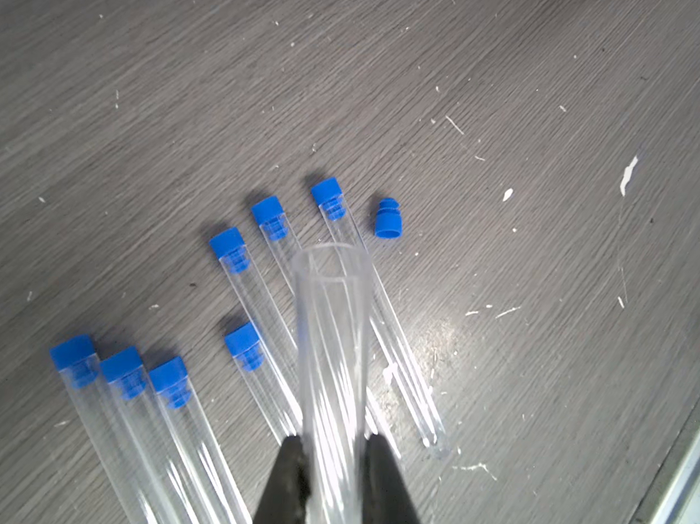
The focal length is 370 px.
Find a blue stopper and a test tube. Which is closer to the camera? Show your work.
Blue stopper: pixel (226, 243), depth ≈ 18.6 cm
Test tube: pixel (415, 389), depth ≈ 22.0 cm
Compare the depths: 18.6 < 22.0
Closer to the camera: blue stopper
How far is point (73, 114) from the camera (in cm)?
18.6
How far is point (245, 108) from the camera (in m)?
0.210
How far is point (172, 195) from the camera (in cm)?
19.5
